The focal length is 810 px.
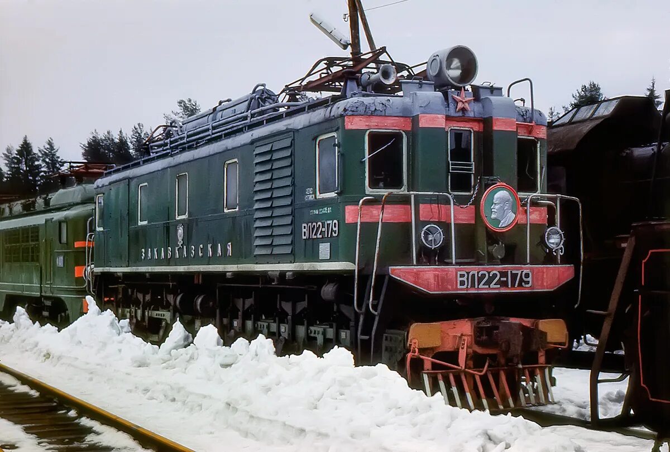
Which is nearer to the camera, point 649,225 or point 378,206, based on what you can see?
point 649,225

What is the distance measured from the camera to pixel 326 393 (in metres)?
8.51

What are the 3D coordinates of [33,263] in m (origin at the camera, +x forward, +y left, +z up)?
(20.36, 7.57, -0.93)

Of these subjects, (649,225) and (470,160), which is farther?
(470,160)

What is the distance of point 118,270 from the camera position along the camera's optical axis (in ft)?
55.6

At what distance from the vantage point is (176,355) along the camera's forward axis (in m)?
13.1

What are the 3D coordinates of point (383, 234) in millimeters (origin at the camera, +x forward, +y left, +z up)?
(9523, -567, -95)

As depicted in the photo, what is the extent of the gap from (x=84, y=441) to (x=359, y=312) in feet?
10.8

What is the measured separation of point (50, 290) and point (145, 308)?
413 centimetres

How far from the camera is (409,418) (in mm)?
7324

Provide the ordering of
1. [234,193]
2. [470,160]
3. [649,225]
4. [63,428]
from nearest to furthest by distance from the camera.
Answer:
[649,225] → [63,428] → [470,160] → [234,193]

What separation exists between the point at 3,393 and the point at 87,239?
27.4 ft

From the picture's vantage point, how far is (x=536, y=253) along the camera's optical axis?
10.3m

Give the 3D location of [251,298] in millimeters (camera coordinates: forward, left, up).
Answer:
(12664, 1303, -1137)

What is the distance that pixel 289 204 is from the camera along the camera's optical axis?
10852mm

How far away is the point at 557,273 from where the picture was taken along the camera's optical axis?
9.70 metres

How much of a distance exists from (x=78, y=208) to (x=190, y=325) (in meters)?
6.14

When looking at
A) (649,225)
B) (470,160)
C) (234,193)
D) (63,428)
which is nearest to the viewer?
(649,225)

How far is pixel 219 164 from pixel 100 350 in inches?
175

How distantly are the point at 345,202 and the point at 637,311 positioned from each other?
3900 millimetres

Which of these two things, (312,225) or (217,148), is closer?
(312,225)

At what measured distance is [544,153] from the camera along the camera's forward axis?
10.6 metres

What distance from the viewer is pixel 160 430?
8.16 metres
